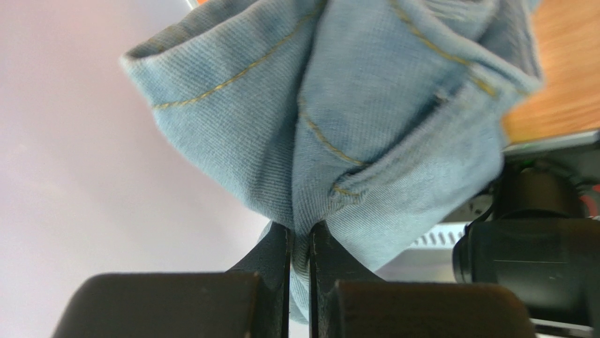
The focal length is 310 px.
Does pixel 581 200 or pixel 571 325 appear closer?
pixel 571 325

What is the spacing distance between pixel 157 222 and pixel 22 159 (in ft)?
0.404

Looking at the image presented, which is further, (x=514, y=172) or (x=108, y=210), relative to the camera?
(x=108, y=210)

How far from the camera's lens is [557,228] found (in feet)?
0.586

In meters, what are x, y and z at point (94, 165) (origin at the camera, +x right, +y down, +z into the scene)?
(-0.198, -0.006, 0.284)

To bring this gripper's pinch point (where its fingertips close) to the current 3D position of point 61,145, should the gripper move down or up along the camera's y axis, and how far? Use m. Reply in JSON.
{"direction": "up", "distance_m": 0.043}

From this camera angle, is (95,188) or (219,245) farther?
(219,245)

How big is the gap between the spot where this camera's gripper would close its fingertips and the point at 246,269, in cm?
7.4

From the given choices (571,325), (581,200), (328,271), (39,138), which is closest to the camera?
(328,271)

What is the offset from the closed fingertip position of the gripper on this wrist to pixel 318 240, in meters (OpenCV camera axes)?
(0.005, 0.003, -0.051)

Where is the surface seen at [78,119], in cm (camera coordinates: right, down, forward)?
(-21.1, -4.9, 28.1)

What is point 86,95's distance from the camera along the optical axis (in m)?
0.289

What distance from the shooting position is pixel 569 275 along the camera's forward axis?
16.6 cm

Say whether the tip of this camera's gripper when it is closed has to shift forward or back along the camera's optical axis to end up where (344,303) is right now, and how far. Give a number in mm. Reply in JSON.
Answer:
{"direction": "back", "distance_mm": 116}

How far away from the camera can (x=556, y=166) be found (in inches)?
9.78

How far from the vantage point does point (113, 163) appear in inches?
11.68

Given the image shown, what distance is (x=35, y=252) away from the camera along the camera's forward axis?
24.6 centimetres

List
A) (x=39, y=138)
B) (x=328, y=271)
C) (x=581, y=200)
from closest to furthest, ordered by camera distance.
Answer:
(x=328, y=271)
(x=581, y=200)
(x=39, y=138)

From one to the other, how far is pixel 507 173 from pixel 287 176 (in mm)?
241

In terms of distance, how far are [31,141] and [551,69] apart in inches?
16.48

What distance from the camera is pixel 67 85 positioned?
278 mm

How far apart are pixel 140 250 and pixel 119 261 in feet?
0.066

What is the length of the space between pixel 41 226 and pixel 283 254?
268mm

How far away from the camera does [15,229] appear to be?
23.8 cm

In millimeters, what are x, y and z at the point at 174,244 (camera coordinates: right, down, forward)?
(-141, 79, 330)

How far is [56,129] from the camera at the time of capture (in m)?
0.267

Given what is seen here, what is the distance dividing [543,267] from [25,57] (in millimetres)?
415
